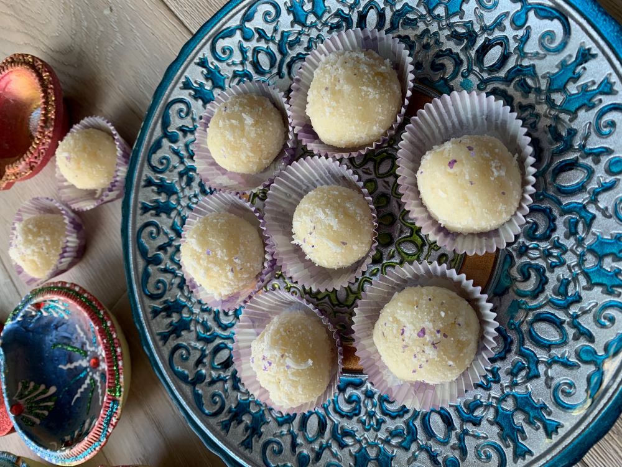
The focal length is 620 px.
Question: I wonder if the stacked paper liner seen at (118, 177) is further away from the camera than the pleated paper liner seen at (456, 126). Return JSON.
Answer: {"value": true}

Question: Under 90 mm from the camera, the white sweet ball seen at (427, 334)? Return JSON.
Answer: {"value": false}

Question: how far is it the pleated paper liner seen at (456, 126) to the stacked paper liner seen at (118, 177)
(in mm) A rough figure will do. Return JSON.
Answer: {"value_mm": 134}

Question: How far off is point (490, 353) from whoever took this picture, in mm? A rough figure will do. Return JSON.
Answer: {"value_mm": 193}

